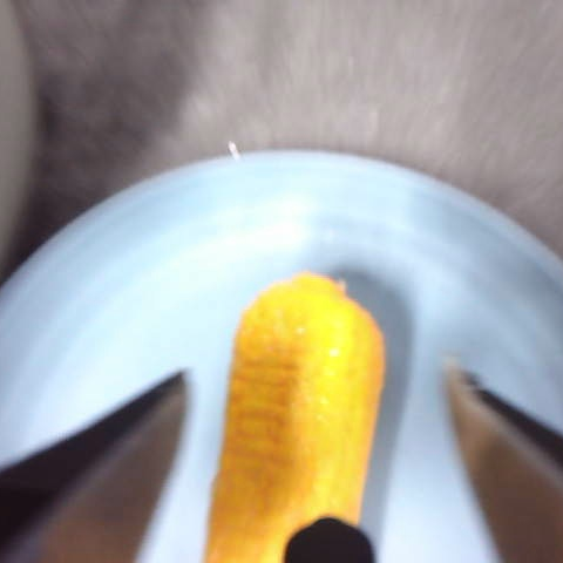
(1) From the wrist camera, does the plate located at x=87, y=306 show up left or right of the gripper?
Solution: left
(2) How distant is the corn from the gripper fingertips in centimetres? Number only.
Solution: 1.5
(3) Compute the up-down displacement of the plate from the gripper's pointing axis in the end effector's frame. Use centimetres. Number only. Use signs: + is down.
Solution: -0.5
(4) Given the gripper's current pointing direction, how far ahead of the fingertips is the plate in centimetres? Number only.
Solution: 3.6
